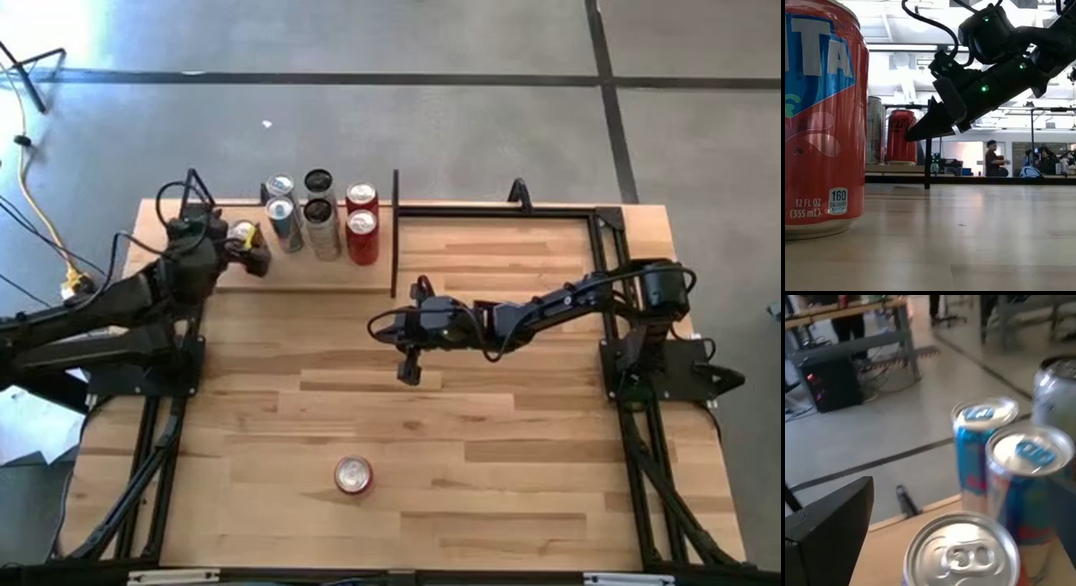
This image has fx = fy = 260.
Input: Estimate the distance between the fingertips and the silver-topped can at column 959, row 553.
Output: 4.4 centimeters
